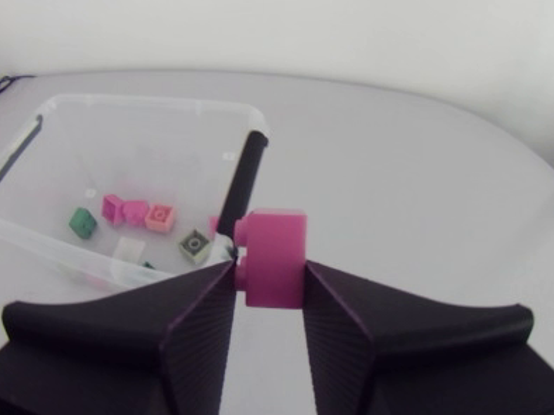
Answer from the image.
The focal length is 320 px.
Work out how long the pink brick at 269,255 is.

Roughly 33 mm.

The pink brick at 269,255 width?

Looks like 21 mm.

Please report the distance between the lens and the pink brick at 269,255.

Maybe 105 mm.

